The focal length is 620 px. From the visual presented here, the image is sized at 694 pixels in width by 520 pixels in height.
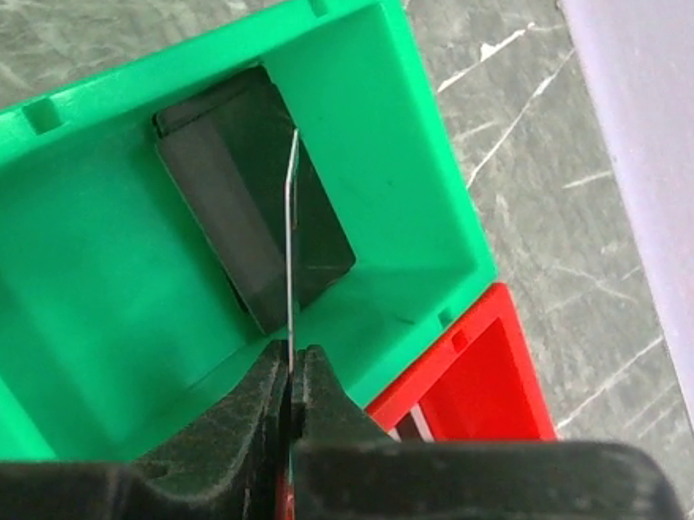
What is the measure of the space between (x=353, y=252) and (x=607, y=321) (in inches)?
10.26

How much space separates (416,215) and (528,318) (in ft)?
0.60

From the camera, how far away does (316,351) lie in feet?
0.44

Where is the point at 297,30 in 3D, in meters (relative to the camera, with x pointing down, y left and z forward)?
(-0.066, 0.014, 0.180)

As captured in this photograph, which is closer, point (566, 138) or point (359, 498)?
point (359, 498)

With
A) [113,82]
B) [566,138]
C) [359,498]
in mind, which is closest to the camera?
[359,498]

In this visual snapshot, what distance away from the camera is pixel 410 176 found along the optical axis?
0.23 metres

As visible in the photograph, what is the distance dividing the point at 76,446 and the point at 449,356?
0.438 feet

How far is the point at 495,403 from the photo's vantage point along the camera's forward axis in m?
0.27

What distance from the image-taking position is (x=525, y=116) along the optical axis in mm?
390

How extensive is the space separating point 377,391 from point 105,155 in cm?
12.6

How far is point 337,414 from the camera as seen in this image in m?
0.10

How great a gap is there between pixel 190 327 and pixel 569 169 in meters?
0.29

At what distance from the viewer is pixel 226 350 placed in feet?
0.82

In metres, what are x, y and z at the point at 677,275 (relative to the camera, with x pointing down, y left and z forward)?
(0.013, -0.260, 0.498)

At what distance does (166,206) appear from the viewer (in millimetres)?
234

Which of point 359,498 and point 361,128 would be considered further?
point 361,128

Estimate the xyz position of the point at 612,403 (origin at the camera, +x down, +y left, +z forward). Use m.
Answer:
(0.105, -0.193, 0.457)

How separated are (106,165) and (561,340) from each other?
1.022ft

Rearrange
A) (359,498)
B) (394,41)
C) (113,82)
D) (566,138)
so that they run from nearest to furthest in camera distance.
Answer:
(359,498), (113,82), (394,41), (566,138)

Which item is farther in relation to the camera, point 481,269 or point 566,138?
point 566,138

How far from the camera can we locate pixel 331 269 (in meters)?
0.27

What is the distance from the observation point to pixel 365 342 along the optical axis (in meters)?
0.21
